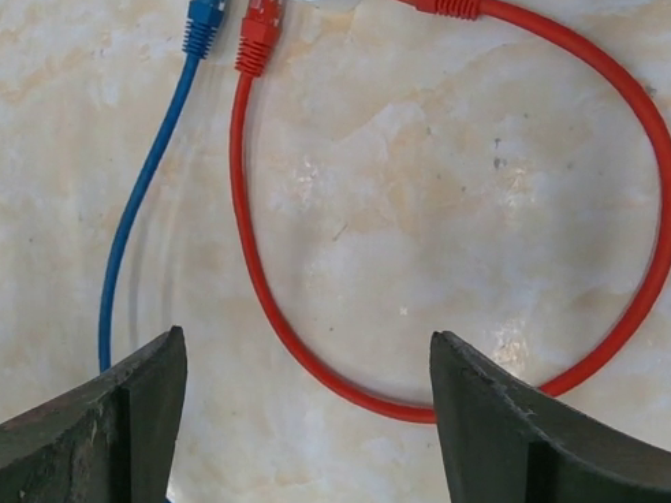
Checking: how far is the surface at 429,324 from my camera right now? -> Roughly 23.4 centimetres.
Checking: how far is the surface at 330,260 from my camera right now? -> Roughly 25.2 centimetres.
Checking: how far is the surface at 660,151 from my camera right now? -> Roughly 18.8 centimetres.
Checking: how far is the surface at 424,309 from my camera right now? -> Roughly 23.4 centimetres.
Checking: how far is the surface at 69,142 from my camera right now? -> Roughly 32.1 centimetres.
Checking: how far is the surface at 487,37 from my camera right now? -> Roughly 21.2 centimetres.
